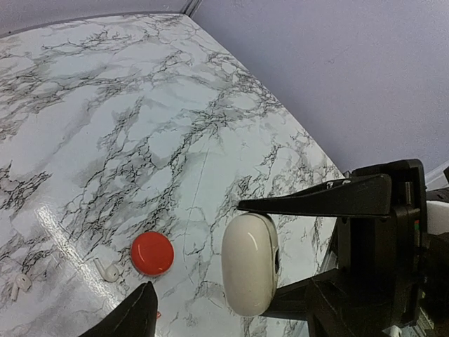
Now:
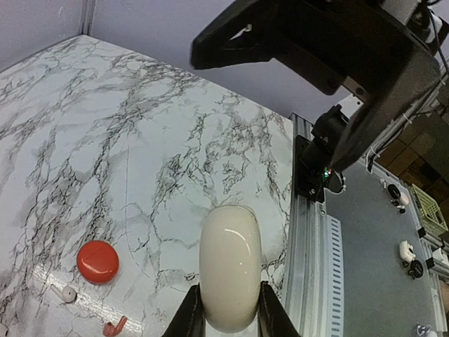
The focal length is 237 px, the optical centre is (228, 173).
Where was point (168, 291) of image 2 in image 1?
[205, 302]
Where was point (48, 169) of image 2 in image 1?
[124, 139]
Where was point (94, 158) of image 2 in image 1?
[173, 147]
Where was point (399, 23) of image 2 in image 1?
moved
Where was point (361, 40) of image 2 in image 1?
moved
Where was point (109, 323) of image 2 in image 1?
hidden
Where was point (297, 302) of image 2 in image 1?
out of view
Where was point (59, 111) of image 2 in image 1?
[150, 84]
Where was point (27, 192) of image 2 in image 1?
[96, 153]
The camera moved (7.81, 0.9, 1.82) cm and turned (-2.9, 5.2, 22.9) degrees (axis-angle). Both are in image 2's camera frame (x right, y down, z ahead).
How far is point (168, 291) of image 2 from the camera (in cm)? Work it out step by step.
Same point in image 1: (205, 302)
Lens distortion: too large to triangulate
Depth ≈ 24.6 cm
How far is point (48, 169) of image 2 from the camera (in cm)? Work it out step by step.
Same point in image 1: (124, 139)
Lens distortion: too large to triangulate
Depth ≈ 27.2 cm
